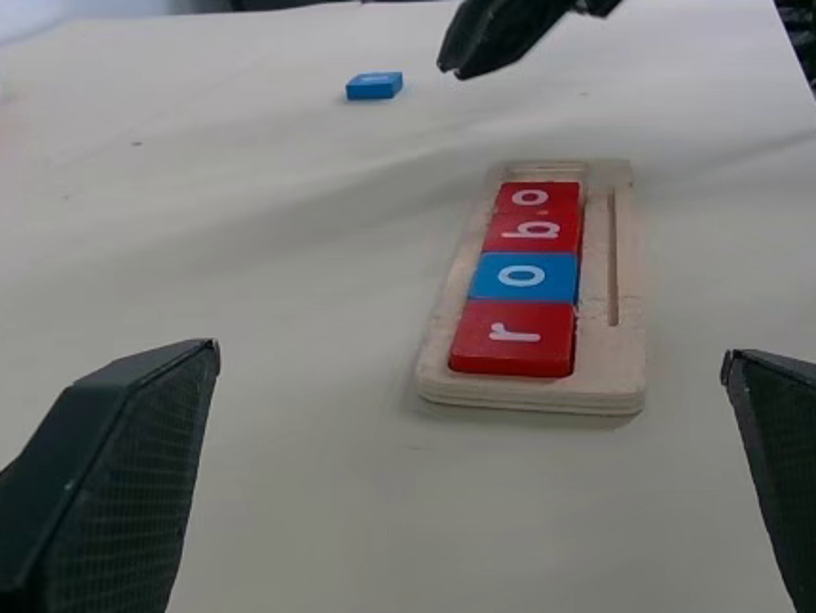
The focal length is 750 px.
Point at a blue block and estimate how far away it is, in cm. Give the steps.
Location: (507, 276)
Endpoints: (475, 278), (577, 278)
Size in pixels = 577 - 475 = 102 px
Real size: about 3.1 cm
Distance from the camera = focal length * real size / size in pixels = 750 * 3.1 / 102 = 22.8 cm
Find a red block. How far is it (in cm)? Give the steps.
Location: (503, 338)
Endpoints: (457, 336), (574, 341)
Size in pixels = sqrt((574 - 457)^2 + (341 - 336)^2) = 117 px
Real size: about 3.1 cm
Distance from the camera = focal length * real size / size in pixels = 750 * 3.1 / 117 = 19.9 cm
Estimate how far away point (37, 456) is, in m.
0.066
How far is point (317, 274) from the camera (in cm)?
26.6
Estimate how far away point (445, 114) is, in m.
0.408
